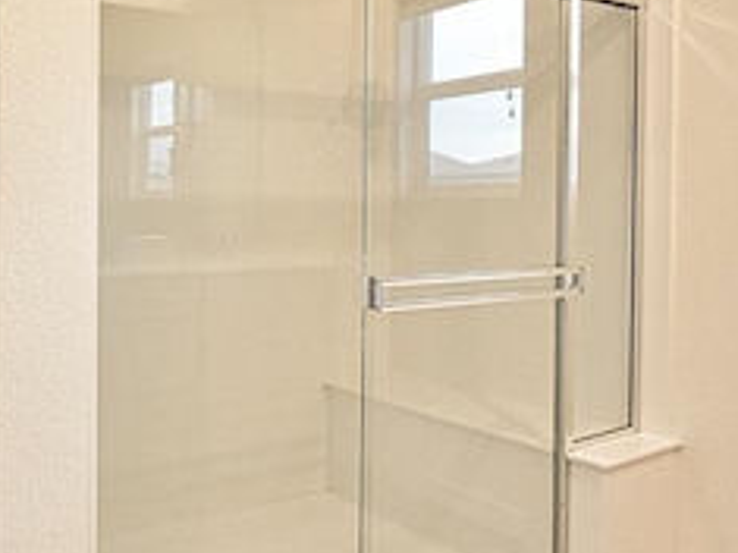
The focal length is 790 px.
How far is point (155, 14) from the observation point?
2.00 metres

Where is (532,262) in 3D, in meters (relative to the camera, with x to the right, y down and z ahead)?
(0.43, -0.05, 2.50)

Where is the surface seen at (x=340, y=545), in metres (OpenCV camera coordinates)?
(-0.13, 0.82, 2.54)

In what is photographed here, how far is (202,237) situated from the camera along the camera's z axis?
93.0 inches

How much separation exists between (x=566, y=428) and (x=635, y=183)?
75 centimetres

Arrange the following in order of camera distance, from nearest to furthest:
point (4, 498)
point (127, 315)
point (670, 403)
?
point (4, 498), point (127, 315), point (670, 403)

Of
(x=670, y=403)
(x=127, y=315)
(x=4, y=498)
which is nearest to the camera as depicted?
(x=4, y=498)

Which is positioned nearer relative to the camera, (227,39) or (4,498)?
(4,498)

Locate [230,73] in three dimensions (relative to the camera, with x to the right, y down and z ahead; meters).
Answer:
(-0.43, -0.61, 2.30)

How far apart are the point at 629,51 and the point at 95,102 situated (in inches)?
71.7

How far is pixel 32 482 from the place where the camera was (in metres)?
1.22

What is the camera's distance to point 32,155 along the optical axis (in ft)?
3.85

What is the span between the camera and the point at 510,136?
2.55 meters

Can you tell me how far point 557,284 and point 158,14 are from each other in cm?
137

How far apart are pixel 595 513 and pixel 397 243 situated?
89cm

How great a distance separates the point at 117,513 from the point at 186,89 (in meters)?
1.28

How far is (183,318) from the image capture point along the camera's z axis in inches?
94.7

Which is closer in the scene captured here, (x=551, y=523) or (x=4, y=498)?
(x=4, y=498)

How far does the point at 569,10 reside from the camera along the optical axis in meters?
2.45

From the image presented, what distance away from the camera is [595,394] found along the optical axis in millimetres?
2625

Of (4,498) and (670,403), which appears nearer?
(4,498)

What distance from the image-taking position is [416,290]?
6.99 ft

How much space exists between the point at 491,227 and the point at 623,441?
0.71 m
